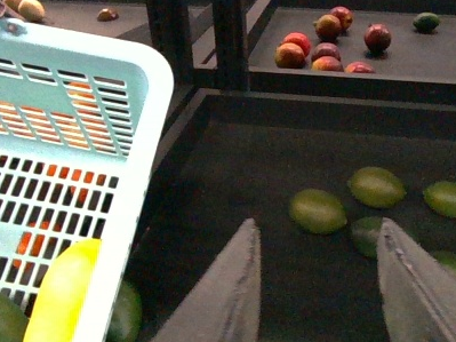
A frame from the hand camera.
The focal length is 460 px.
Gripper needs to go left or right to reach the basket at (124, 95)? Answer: left
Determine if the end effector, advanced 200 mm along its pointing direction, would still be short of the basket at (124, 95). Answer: yes
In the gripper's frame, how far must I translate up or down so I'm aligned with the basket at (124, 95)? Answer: down by 96 mm
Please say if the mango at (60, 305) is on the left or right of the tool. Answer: left
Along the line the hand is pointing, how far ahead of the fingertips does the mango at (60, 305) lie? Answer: 176 mm
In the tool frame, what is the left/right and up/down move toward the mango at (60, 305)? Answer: left by 185 mm and down by 246 mm
